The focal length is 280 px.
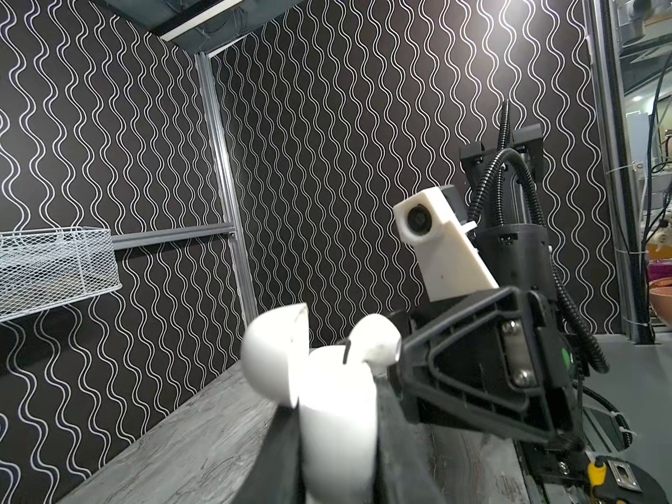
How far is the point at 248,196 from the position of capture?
96.3 centimetres

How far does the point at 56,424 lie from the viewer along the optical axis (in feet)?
1.788

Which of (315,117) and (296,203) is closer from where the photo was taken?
(315,117)

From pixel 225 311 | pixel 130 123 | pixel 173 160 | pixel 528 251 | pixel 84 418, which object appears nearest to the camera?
pixel 528 251

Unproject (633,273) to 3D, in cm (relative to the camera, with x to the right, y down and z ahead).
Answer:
(61.2, 4.1, 56.6)

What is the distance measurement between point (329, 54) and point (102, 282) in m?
0.728

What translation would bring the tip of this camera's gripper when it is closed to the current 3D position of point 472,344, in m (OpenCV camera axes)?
(0.070, -0.001, 0.051)

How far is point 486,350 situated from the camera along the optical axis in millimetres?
143

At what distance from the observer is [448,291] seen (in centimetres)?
19.5

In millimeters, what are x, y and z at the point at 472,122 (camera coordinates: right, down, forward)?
(330, -293, 655)

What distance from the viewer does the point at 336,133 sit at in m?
0.789

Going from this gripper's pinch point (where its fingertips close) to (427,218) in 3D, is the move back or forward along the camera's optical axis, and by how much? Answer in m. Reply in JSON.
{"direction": "forward", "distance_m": 0.096}

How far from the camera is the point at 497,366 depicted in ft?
0.457

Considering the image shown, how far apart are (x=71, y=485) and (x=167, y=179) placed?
2.102ft

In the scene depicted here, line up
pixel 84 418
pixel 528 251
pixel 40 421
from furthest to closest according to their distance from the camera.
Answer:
pixel 84 418 > pixel 40 421 > pixel 528 251

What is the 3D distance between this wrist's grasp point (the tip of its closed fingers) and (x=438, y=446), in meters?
0.450

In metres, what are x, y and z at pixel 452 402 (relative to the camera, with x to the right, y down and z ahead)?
(0.048, 0.057, 0.117)

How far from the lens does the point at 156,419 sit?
70.2 centimetres

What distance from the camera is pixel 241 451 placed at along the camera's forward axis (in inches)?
20.71

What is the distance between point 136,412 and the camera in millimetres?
668

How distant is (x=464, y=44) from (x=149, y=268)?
3.036 feet

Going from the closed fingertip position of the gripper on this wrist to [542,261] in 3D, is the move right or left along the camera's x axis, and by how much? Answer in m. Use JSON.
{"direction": "right", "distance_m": 0.165}

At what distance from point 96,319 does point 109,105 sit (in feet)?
1.544

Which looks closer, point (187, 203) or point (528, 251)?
point (528, 251)

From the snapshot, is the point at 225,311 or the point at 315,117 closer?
the point at 315,117

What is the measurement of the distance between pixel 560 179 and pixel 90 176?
1.052 m

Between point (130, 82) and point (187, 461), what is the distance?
828mm
